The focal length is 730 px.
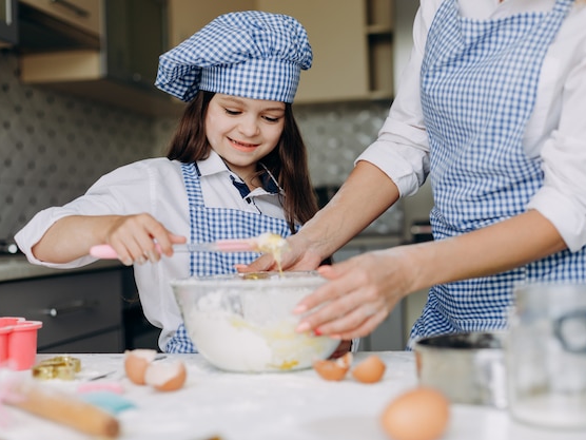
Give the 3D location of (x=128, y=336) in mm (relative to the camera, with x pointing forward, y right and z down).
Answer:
(2480, -564, 396)

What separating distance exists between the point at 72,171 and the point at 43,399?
248cm

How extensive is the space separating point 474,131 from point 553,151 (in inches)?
5.9

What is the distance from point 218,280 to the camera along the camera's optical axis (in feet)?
3.24

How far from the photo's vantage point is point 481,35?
114 centimetres

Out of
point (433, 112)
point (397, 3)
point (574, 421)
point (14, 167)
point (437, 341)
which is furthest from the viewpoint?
point (397, 3)

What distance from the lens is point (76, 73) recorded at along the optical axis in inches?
108

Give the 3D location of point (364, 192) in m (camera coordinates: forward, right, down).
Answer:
(1.34, 0.13, -0.05)

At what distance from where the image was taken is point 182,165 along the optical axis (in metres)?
1.55

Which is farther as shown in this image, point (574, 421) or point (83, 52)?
point (83, 52)

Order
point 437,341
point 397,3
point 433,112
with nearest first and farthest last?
point 437,341 < point 433,112 < point 397,3

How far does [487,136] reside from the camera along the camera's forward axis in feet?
3.67

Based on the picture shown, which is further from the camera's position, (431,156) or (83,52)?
(83,52)

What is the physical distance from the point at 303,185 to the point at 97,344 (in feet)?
3.27

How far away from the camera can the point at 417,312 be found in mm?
2991

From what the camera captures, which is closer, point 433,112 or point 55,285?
point 433,112

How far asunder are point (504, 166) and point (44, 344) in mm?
1420

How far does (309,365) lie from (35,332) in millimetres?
395

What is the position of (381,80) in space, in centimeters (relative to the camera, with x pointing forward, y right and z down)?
(375, 45, -72)

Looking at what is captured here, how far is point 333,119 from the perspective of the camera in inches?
148

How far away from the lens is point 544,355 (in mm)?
649

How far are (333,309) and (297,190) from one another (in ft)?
2.55

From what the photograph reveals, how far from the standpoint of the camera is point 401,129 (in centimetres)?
137
